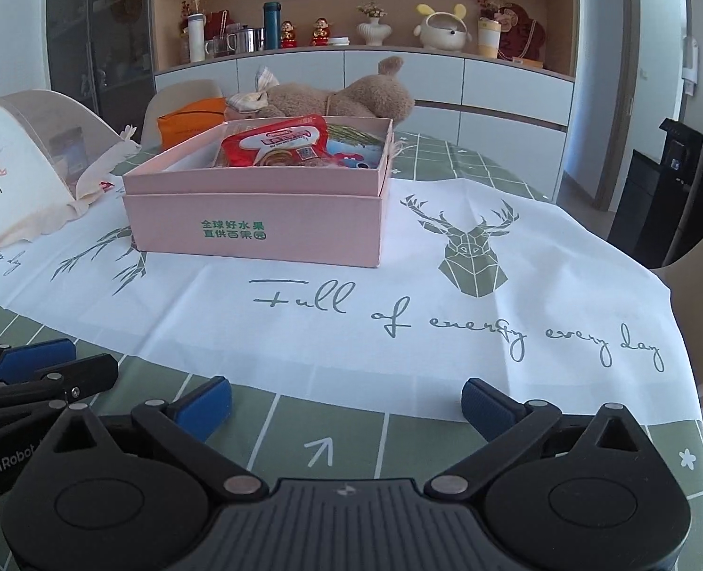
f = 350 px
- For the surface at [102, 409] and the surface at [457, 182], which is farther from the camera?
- That's the surface at [457, 182].
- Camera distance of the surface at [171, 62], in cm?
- I'd say 119.2cm.
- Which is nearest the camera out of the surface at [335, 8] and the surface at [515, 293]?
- The surface at [515, 293] is closest.
